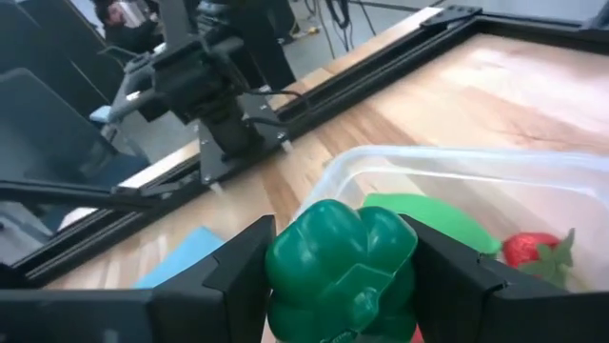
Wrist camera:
the red strawberry at (x=533, y=250) observed depth:
17.1 centimetres
closer to camera (the green toy pepper at (x=342, y=262) vs the spot at (x=340, y=90)):
The green toy pepper at (x=342, y=262)
range the green toy pepper at (x=342, y=262) to the red strawberry at (x=533, y=250):
15.4 centimetres
